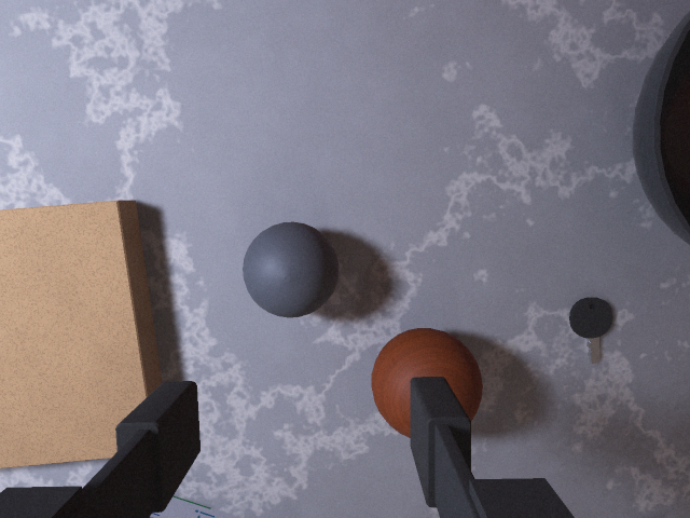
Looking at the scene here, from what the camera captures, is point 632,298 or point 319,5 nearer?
point 319,5

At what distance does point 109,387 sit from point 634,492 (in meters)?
0.372

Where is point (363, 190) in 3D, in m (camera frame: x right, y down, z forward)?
(0.012, -0.044, 0.288)

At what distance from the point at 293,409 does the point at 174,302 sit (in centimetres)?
10.9

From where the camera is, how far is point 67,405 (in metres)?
0.274

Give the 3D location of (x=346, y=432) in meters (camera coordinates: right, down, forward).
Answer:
(0.001, 0.121, 0.311)

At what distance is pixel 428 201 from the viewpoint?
11.45 inches

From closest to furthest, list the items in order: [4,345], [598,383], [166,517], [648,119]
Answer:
[648,119], [4,345], [166,517], [598,383]

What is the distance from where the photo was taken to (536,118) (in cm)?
28.6

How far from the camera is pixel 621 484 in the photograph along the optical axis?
1.064 feet

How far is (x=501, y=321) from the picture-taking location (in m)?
0.304

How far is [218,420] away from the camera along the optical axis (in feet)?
1.004

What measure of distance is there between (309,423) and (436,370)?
0.370 ft

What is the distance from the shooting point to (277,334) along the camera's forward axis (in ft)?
0.982

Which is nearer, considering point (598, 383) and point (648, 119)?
point (648, 119)

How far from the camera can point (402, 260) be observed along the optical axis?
296 mm

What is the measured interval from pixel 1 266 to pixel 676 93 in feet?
1.402
